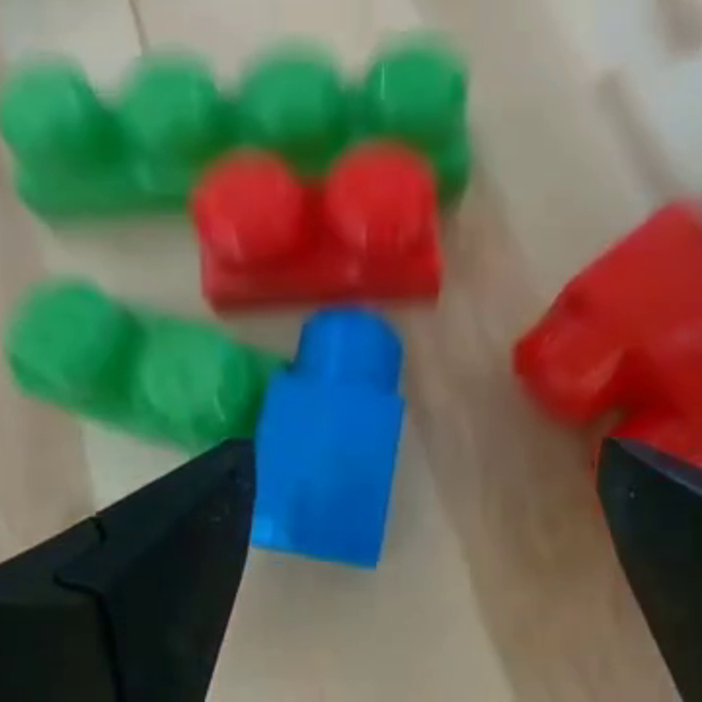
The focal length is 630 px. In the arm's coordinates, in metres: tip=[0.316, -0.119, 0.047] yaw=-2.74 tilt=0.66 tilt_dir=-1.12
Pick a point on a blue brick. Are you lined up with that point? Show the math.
Blue brick: at (330, 437)
Where the gripper would land if lowered vertically: (428, 499)
Error right in the image: about -0.022 m
Error up in the image: about 0.010 m
Image right, in the arm's axes = (cos(yaw), sin(yaw)) = (cos(-2.74), sin(-2.74)) = (-0.920, -0.391)
Image up, in the arm's axes = (-sin(yaw), cos(yaw)) = (0.391, -0.920)
Move = error right * image right + error up * image up = -0.022 * (-0.920, -0.391) + 0.010 * (0.391, -0.920) = (0.024, -0.001) m
Target = tip + move = (0.316, -0.119) + (0.024, -0.001) = (0.340, -0.120) m
Distance to move = sqrt(0.024^2 + (-0.001)^2) = 0.024 m
Lined up (within 0.02 m)? 0.024 >= 0.02, so no
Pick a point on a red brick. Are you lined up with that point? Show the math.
Red brick: at (318, 223)
Where the gripper would land if lowered vertically: (428, 499)
Error right in the image: about -0.026 m
Error up in the image: about 0.063 m
Image right, in the arm's axes = (cos(yaw), sin(yaw)) = (cos(-2.74), sin(-2.74)) = (-0.920, -0.391)
Image up, in the arm's axes = (-sin(yaw), cos(yaw)) = (0.391, -0.920)
Move = error right * image right + error up * image up = -0.026 * (-0.920, -0.391) + 0.063 * (0.391, -0.920) = (0.049, -0.048) m
Target = tip + move = (0.316, -0.119) + (0.049, -0.048) = (0.365, -0.167) m
Distance to move = sqrt(0.049^2 + (-0.048)^2) = 0.069 m
Lined up (within 0.02 m)? 0.069 >= 0.02, so no
